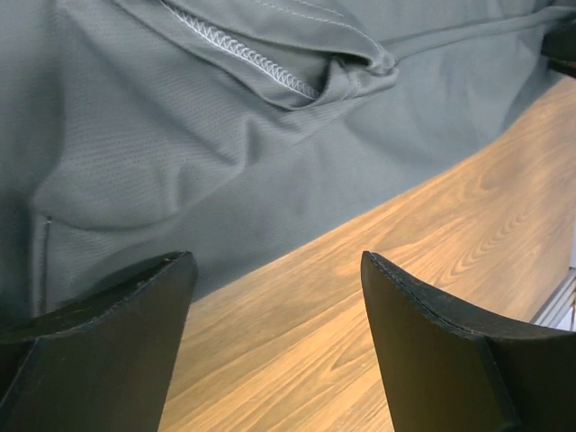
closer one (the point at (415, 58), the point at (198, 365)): point at (198, 365)
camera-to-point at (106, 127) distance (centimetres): 12
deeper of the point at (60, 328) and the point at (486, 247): point at (486, 247)
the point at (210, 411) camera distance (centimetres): 17
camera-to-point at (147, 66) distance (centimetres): 13
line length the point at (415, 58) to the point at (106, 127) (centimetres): 20
